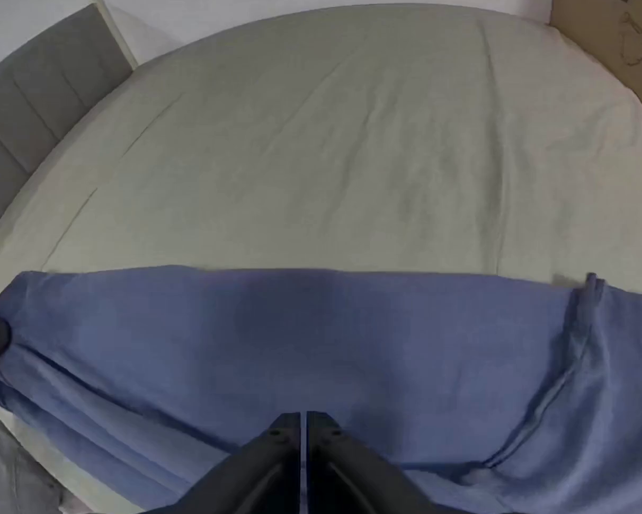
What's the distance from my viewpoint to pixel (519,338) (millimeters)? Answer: 142 mm.
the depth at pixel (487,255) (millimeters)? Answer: 178 mm.
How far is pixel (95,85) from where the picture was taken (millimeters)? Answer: 738 mm.
